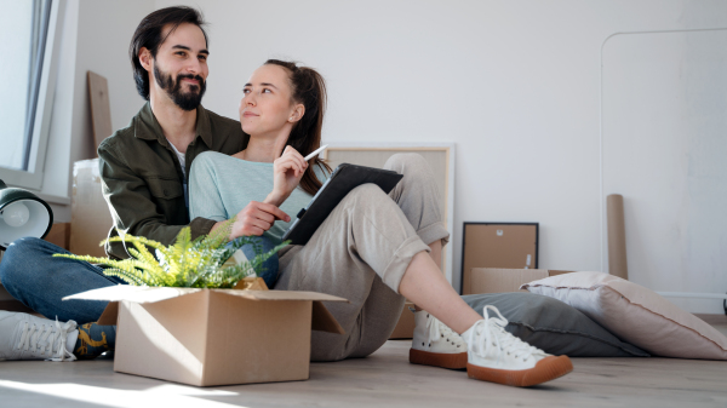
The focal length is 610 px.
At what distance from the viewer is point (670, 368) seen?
5.70ft

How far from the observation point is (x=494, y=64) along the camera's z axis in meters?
4.71

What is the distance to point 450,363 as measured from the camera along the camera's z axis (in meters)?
1.49

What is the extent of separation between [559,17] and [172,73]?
11.5ft

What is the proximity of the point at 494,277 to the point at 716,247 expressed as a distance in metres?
1.59

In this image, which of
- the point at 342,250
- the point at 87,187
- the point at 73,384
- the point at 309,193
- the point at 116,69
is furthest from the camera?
the point at 116,69

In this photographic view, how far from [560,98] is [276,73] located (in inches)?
121

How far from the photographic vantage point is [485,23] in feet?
15.6

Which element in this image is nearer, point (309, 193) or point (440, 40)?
point (309, 193)

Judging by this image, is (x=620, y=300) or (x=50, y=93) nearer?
(x=620, y=300)

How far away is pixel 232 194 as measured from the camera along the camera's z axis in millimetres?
1794

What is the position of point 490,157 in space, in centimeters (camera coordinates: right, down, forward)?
(97, -35, 463)

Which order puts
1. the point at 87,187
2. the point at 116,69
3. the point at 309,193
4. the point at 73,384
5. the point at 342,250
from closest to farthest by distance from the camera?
the point at 73,384 → the point at 342,250 → the point at 309,193 → the point at 87,187 → the point at 116,69

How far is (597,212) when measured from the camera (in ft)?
14.5

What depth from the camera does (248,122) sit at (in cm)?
204

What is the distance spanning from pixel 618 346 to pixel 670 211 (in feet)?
8.66

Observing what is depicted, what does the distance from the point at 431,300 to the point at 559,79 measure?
12.4 ft

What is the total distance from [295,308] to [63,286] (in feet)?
2.52

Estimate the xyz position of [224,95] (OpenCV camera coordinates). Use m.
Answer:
(-1.16, -0.91, 5.07)

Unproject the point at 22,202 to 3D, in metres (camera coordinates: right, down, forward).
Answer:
(-1.23, 0.00, 2.19)

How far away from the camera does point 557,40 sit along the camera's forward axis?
463cm

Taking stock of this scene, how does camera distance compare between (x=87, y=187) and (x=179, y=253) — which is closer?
(x=179, y=253)

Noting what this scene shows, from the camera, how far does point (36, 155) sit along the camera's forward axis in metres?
3.66
